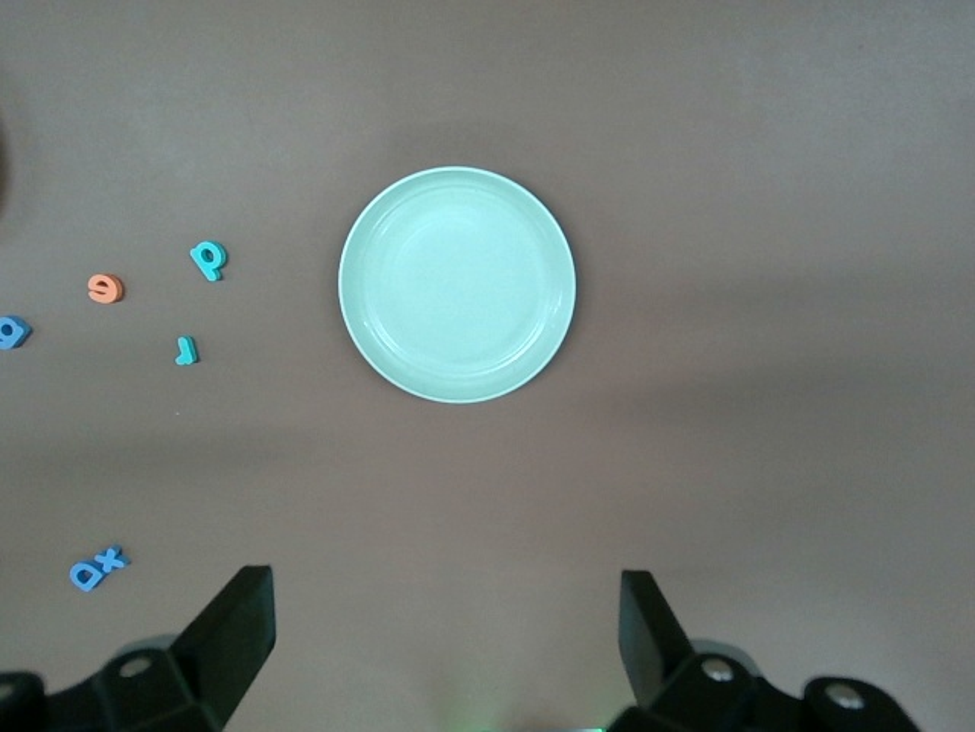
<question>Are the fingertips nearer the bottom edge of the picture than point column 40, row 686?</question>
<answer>no</answer>
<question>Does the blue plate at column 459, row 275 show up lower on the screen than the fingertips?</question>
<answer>no</answer>
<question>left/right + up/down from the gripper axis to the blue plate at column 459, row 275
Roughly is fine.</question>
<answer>left by 1 cm; up by 10 cm</answer>
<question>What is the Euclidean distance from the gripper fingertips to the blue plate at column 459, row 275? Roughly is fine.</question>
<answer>approximately 37 cm</answer>
